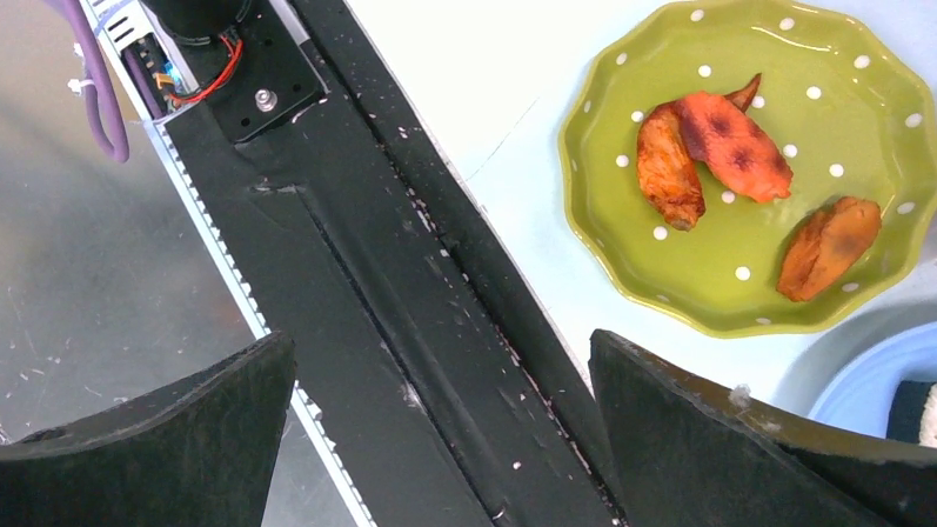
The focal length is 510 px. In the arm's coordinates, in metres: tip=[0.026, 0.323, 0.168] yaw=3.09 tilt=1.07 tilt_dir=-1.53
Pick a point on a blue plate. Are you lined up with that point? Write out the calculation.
Blue plate: pixel (851, 406)
Where the gripper would land, going straight down: (485, 358)
Error right in the picture ~ 0.194 m
Error up in the picture ~ -0.026 m
Picture right, in the arm's axes = (cos(yaw), sin(yaw)) = (cos(3.09), sin(3.09)) = (-0.999, 0.052)
Picture up, in the arm's axes = (-sin(yaw), cos(yaw)) = (-0.052, -0.999)
Move = error right * picture right + error up * picture up = 0.194 * (-0.999, 0.052) + (-0.026) * (-0.052, -0.999) = (-0.192, 0.036) m
Goal = tip + move = (0.026, 0.323) + (-0.192, 0.036) = (-0.166, 0.359) m
Length of the move = sqrt((-0.192)**2 + 0.036**2) = 0.195 m
Lined up (within 0.02 m)? 0.195 >= 0.02, so no
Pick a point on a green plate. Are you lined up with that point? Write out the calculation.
Green plate: pixel (842, 108)
Where the gripper would land, going straight down: (485, 358)
Error right in the picture ~ 0.204 m
Error up in the picture ~ 0.138 m
Picture right, in the arm's axes = (cos(yaw), sin(yaw)) = (cos(3.09), sin(3.09)) = (-0.999, 0.052)
Picture up, in the arm's axes = (-sin(yaw), cos(yaw)) = (-0.052, -0.999)
Move = error right * picture right + error up * picture up = 0.204 * (-0.999, 0.052) + 0.138 * (-0.052, -0.999) = (-0.211, -0.127) m
Goal = tip + move = (0.026, 0.323) + (-0.211, -0.127) = (-0.185, 0.196) m
Length of the move = sqrt((-0.211)**2 + (-0.127)**2) = 0.246 m
Lined up (within 0.02 m)? 0.246 >= 0.02, so no
